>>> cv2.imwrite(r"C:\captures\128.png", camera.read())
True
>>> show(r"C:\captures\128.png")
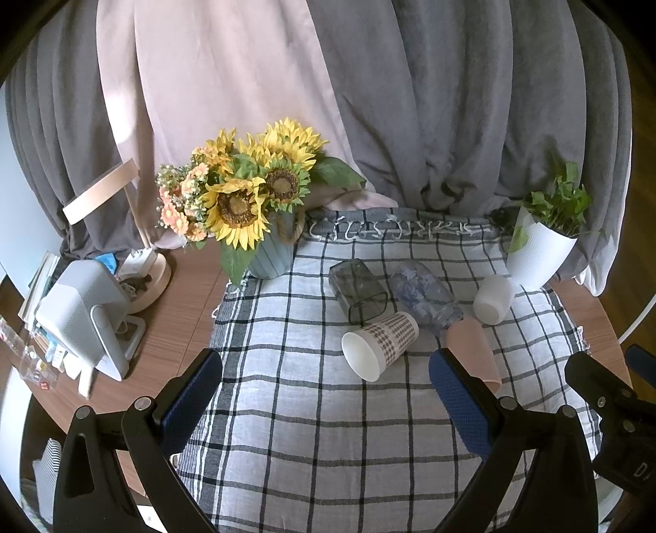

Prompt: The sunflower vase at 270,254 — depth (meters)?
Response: 0.430

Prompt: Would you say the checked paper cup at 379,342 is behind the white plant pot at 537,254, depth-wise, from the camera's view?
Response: no

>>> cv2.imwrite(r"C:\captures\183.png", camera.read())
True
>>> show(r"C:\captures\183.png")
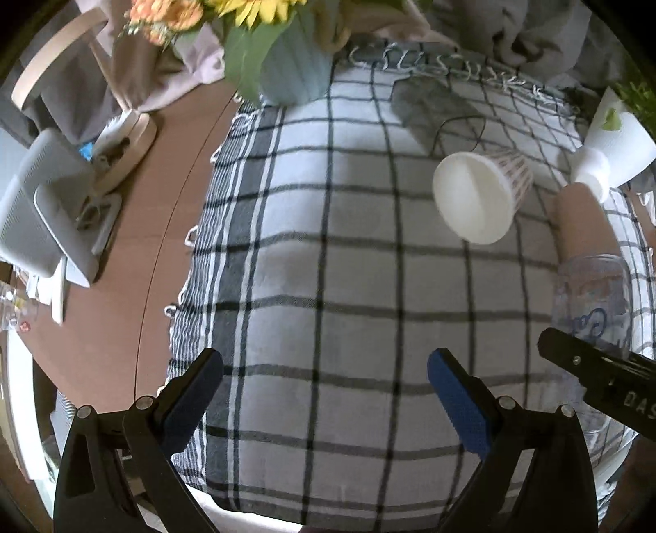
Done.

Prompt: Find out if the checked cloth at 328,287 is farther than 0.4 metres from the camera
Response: no

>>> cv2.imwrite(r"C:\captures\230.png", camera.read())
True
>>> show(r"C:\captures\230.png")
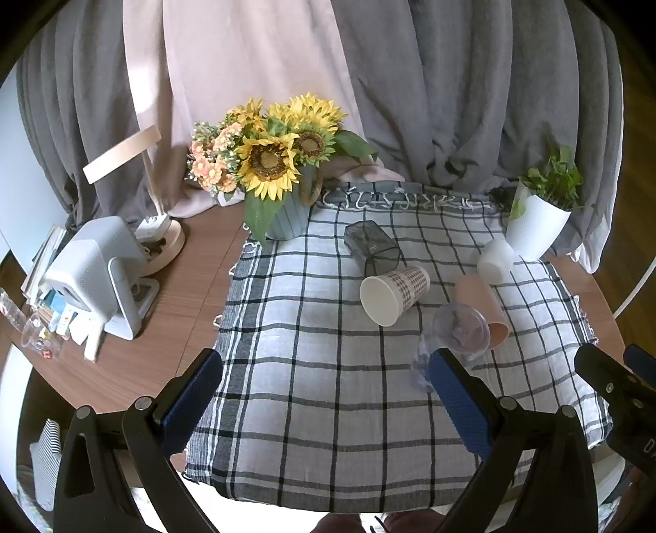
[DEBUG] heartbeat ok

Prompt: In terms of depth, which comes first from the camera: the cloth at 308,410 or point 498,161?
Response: cloth at 308,410

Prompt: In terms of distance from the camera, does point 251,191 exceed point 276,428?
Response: yes

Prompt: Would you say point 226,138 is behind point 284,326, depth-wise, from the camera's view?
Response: no

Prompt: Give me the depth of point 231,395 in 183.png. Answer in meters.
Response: 0.174

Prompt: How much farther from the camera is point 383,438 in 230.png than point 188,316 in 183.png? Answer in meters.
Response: 0.053

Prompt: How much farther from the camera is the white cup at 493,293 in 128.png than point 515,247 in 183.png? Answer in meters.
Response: 0.154

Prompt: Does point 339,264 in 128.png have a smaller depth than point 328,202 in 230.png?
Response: yes

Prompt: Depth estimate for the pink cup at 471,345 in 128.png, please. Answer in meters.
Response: 0.282

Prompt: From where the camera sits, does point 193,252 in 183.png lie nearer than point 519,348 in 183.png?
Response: no

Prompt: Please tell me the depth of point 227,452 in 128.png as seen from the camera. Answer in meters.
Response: 0.258

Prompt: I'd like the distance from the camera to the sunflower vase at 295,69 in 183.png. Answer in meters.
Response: 0.212

